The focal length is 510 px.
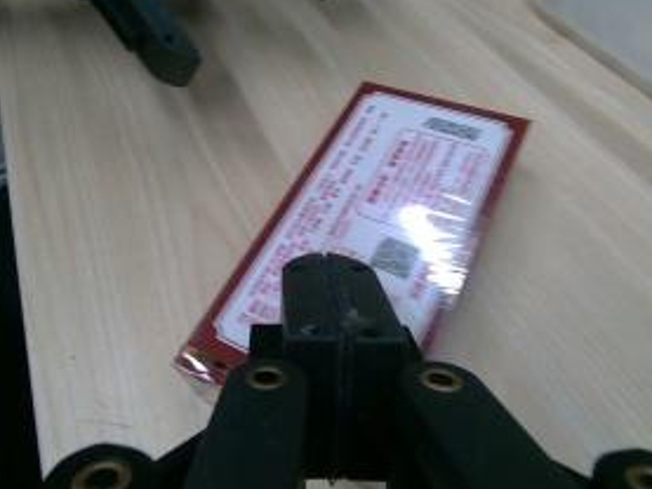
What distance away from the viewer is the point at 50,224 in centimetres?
19.1

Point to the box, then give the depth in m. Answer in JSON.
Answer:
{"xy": [387, 210], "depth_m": 0.154}

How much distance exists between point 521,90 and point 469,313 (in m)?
0.10

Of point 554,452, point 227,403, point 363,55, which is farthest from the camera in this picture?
point 363,55

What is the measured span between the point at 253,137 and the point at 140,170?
0.159 feet

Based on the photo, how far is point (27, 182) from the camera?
0.20 metres

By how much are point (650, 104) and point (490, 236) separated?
87 millimetres

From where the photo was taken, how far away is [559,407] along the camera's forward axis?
143mm

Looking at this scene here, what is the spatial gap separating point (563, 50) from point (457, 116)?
0.09 metres

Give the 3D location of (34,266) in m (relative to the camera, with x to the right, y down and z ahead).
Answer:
(-0.108, 0.008, 0.180)

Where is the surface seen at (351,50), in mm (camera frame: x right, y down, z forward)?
(11, -89, 238)

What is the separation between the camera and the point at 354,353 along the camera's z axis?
73mm

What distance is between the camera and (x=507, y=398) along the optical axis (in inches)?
5.71

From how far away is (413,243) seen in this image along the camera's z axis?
0.482 feet

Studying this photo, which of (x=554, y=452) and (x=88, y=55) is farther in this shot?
(x=88, y=55)

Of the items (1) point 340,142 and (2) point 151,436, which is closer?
(2) point 151,436

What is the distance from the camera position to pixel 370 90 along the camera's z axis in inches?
7.24

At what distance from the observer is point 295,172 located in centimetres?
19.8
